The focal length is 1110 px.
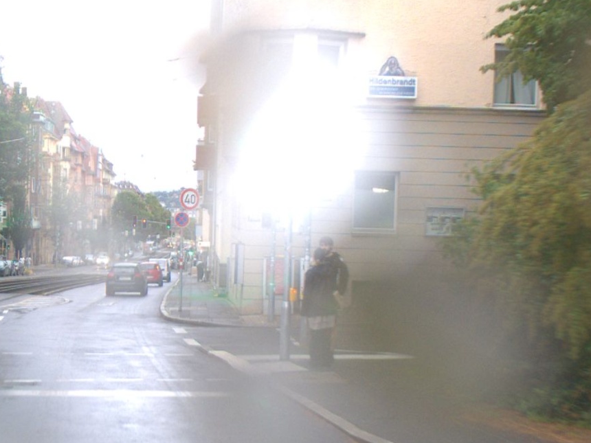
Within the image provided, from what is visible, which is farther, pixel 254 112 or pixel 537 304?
pixel 254 112

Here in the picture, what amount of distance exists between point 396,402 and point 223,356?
6.59 meters

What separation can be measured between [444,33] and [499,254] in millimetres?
19253

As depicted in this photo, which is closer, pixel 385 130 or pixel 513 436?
pixel 513 436

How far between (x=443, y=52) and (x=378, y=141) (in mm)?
2759

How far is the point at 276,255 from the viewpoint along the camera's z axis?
28.8 meters

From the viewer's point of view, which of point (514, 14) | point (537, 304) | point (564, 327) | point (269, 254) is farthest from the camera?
point (269, 254)

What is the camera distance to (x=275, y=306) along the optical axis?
2757 centimetres

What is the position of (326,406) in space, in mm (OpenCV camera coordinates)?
(325, 1880, 11857)

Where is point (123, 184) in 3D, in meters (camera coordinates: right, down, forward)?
(-4.78, -0.98, 30.64)

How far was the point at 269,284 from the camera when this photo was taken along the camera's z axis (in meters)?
28.9

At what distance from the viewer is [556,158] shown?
1109cm

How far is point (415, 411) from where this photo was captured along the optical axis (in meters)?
11.5

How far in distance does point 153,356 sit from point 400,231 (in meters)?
13.2

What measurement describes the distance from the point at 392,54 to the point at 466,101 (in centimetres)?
227

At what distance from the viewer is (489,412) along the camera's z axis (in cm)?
1124

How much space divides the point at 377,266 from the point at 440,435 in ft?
65.8

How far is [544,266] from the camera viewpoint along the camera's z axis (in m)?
10.7

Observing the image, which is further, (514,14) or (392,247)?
(392,247)

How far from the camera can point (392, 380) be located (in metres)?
14.1

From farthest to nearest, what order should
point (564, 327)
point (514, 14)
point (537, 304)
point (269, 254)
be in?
point (269, 254) → point (514, 14) → point (537, 304) → point (564, 327)

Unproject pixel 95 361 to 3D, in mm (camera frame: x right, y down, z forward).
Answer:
(-3022, 2028, 16567)

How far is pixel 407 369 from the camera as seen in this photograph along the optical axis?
15.6m
